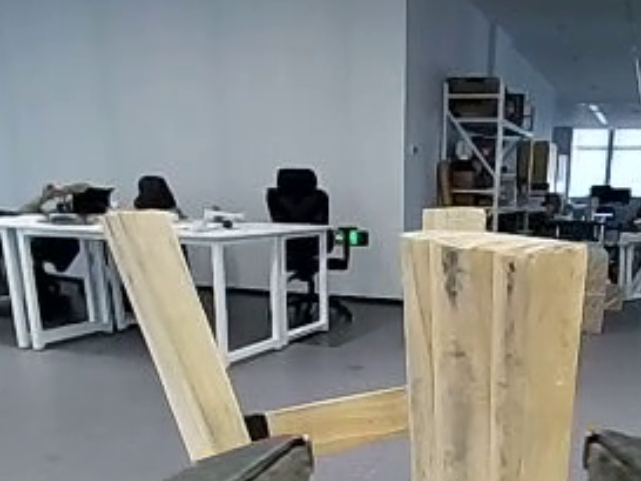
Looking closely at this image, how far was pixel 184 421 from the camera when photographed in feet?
1.024

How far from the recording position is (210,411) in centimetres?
30.4

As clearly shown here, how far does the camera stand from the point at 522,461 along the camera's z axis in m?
0.136

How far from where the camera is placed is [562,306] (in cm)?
12.8

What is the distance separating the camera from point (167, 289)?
0.312 m

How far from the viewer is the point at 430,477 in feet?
0.523

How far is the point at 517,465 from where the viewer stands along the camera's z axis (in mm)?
137

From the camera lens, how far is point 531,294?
12.5 cm

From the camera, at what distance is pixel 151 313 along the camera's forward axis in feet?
1.012
